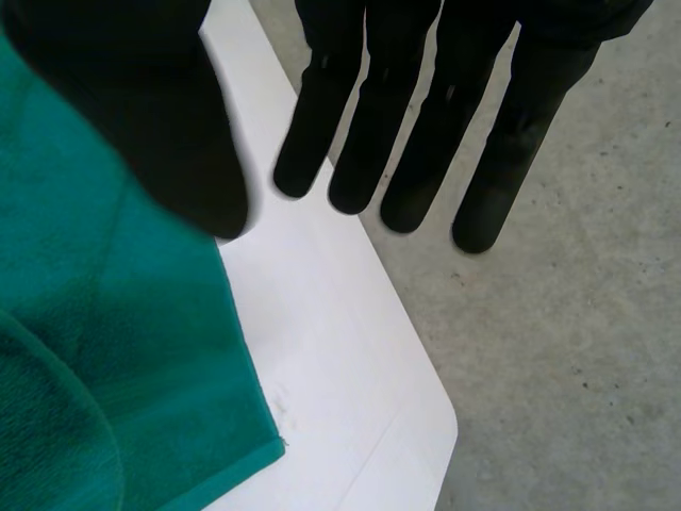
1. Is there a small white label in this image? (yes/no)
no
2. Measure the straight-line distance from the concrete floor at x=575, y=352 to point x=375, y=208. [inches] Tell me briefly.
Roughly 15 inches in a straight line.
